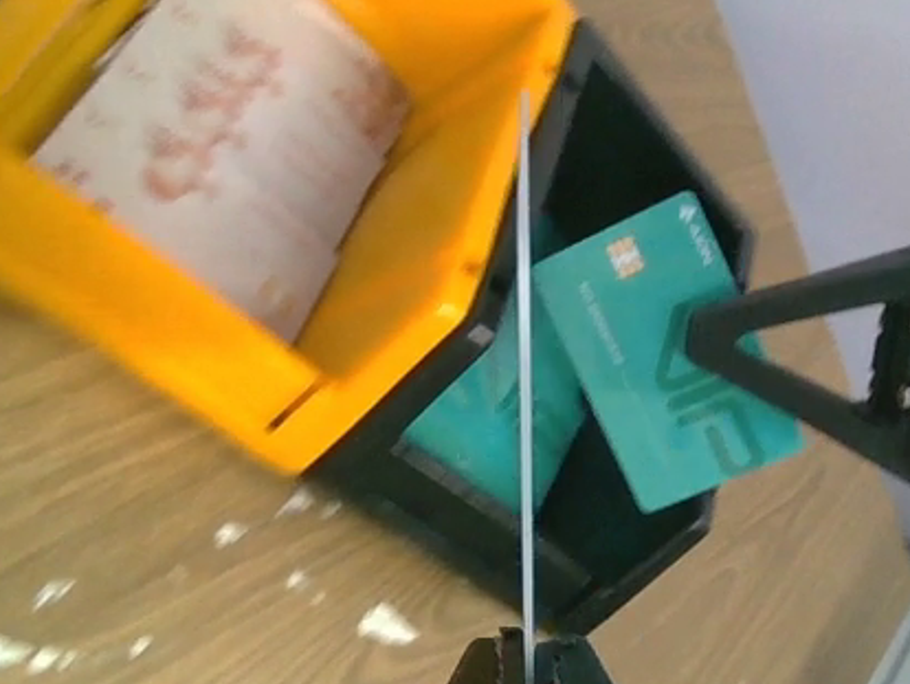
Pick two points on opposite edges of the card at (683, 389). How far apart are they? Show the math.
Real span ≈ 8.3 cm
Opposite edges: (609, 229), (725, 479)
Apparent span = √((725 − 609)² + (479 − 229)²) = 276 px
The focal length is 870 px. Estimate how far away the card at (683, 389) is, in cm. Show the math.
Distance from the camera = focal length × real span ÷ apparent span = 870 × 8.3 ÷ 276 = 26.2 cm
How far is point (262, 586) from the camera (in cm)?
25.5
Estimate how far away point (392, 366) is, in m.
0.227
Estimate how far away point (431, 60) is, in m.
0.317
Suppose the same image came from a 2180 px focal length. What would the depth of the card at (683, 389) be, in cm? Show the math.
Distance from the camera = focal length × real span ÷ apparent span = 2180 × 8.3 ÷ 276 = 65.6 cm
